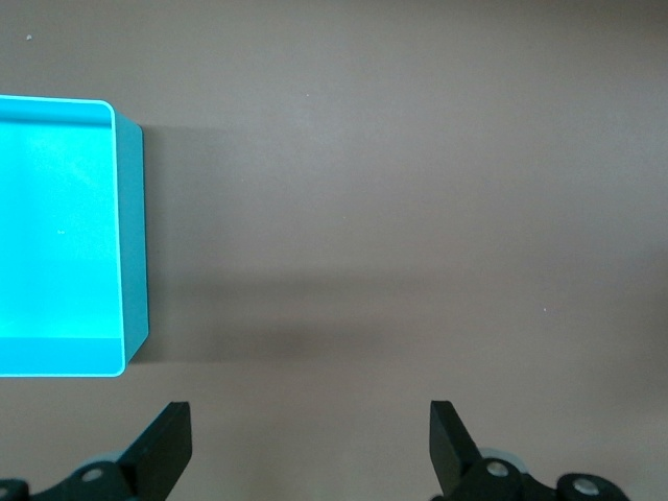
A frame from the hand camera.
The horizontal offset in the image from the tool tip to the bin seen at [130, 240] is 25 cm left.
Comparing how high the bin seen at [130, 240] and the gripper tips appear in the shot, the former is higher.
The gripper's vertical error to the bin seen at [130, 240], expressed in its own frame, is 5 cm up.
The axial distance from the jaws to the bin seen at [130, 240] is 35 cm.
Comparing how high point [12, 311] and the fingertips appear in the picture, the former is higher.
